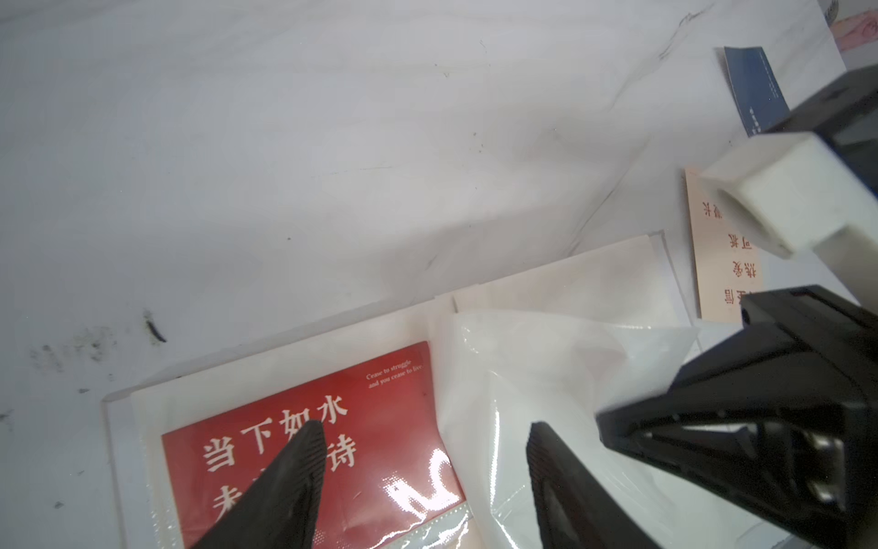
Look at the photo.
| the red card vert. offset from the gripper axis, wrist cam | 98 millimetres down. |
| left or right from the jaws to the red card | Left. |
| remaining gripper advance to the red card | 43 millimetres. |
